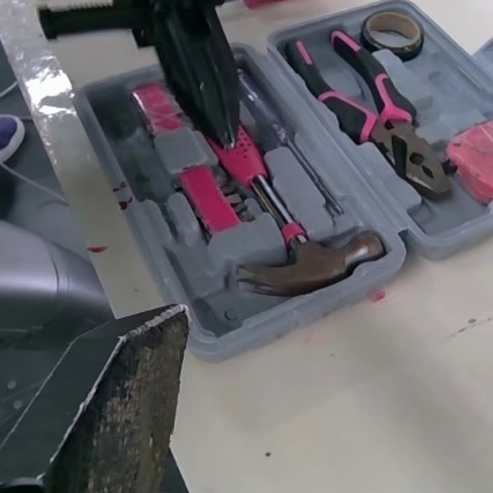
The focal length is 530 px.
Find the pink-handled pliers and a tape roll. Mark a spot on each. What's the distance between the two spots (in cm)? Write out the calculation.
Pink-handled pliers: pixel (396, 112), depth ~ 31.7 cm
Tape roll: pixel (395, 30), depth ~ 37.6 cm
Offset across the image ~ 8.0 cm
Depth offset = 37.6 - 31.7 = 5.9 cm
Straight-line distance = sqrt(offset across the image**2 + depth offset**2) = sqrt(8.0**2 + 5.9**2) = 9.9 cm
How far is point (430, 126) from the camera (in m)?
0.323
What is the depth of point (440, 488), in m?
0.224
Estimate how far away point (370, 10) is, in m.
0.373
